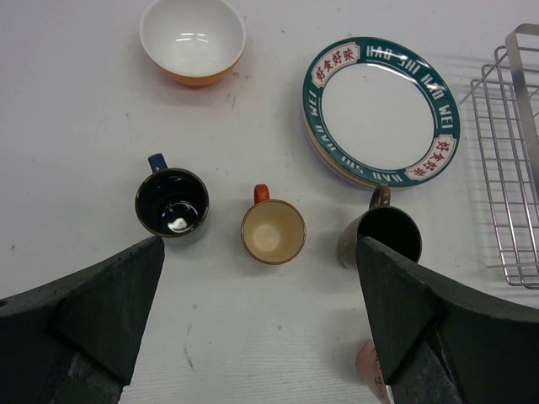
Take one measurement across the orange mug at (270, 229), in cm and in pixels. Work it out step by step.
Real span ≈ 6.4 cm
Edge pixels: (246, 211), (299, 251)
Apparent span = √((299 - 246)² + (251 - 211)²) = 66 px
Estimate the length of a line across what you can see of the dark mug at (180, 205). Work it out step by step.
Real span ≈ 6.4 cm
Edge pixels: (140, 186), (207, 218)
Apparent span = √((207 - 140)² + (218 - 186)²) = 74 px
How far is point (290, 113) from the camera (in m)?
0.417
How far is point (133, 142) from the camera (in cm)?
37.5
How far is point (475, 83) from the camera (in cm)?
47.9
